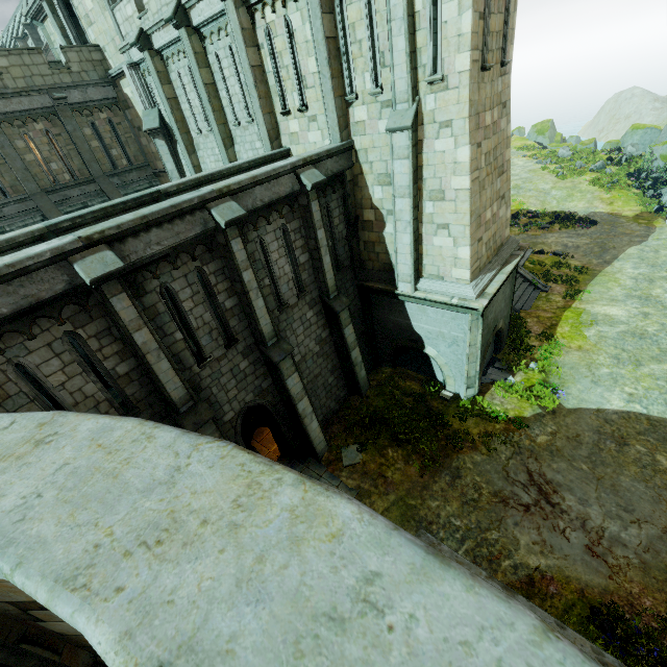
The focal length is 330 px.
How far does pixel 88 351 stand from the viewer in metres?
7.40

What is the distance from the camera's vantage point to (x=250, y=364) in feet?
36.0

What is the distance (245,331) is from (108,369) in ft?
12.5

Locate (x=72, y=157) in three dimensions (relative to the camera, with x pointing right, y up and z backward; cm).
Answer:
(-1420, 955, -1814)

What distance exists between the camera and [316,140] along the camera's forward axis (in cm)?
1265

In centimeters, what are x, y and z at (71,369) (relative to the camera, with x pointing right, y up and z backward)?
(-569, -78, -723)

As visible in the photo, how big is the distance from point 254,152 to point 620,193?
3206 cm

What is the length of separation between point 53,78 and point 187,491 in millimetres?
24267

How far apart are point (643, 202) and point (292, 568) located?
38.5m

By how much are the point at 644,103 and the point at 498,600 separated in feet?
330

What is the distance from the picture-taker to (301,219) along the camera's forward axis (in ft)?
36.7

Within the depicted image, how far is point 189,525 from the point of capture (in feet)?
4.58

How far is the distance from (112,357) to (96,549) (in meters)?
7.66

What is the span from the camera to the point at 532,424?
12727mm

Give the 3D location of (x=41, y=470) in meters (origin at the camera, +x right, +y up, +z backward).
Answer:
(-1.59, -0.74, -1.81)

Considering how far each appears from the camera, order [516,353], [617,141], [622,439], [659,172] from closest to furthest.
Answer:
[622,439] < [516,353] < [659,172] < [617,141]

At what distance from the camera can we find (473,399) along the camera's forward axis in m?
14.0

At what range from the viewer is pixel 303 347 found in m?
12.7

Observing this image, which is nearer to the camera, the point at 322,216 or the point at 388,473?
the point at 322,216

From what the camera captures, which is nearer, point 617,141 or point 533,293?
point 533,293

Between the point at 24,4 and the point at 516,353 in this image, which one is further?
the point at 24,4

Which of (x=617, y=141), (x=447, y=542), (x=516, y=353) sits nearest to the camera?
(x=447, y=542)

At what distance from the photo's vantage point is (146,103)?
57.8ft
